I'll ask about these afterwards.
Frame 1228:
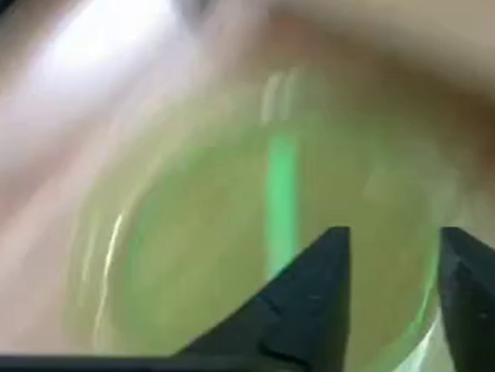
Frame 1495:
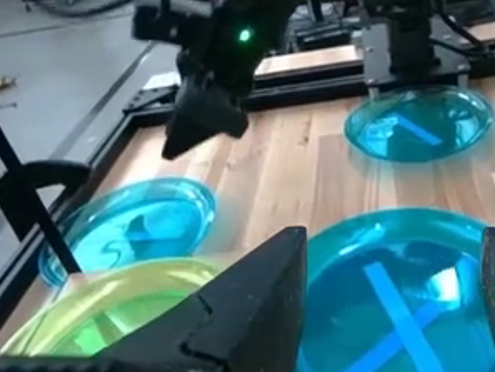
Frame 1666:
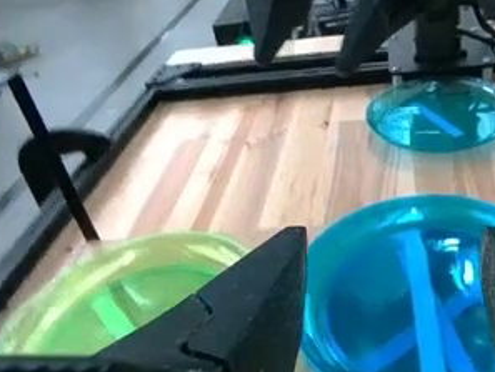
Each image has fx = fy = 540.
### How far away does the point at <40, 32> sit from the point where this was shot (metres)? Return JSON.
{"estimate_m": 4.169}

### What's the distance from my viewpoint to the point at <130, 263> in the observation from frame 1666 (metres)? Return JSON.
{"estimate_m": 0.393}

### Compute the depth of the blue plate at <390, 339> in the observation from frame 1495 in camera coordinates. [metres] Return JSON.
{"estimate_m": 0.294}

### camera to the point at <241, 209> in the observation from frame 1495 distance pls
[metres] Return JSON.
{"estimate_m": 0.521}

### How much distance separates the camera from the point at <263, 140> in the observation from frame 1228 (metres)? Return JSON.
{"estimate_m": 0.241}

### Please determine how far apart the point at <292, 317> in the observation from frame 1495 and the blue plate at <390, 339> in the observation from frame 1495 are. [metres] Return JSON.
{"estimate_m": 0.224}

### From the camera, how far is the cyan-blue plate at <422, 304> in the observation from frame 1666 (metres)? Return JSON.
{"estimate_m": 0.300}

